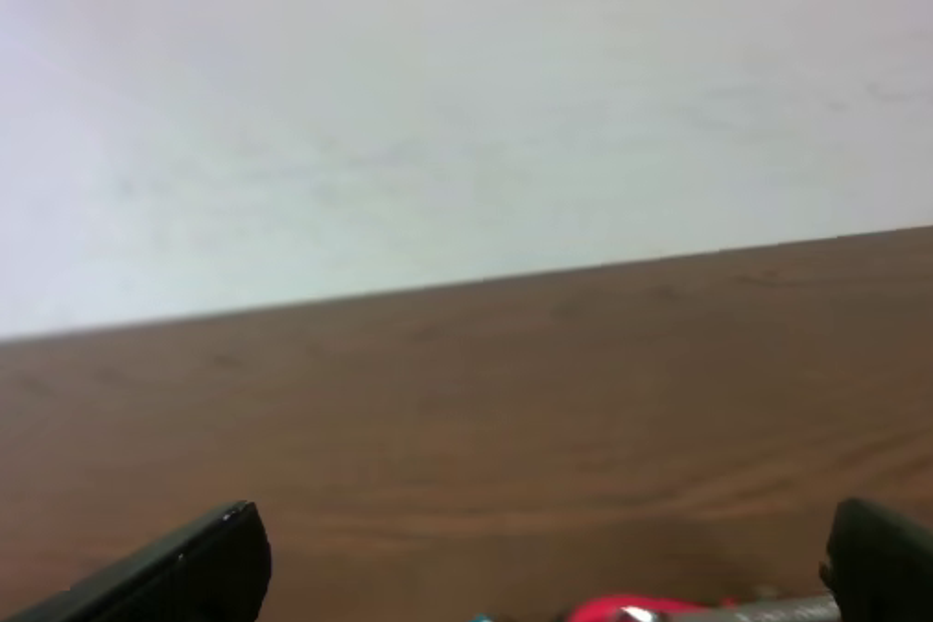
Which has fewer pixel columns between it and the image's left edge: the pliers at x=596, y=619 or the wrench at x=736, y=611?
the pliers
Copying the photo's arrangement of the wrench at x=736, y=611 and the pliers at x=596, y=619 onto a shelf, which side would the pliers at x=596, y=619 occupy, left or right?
left
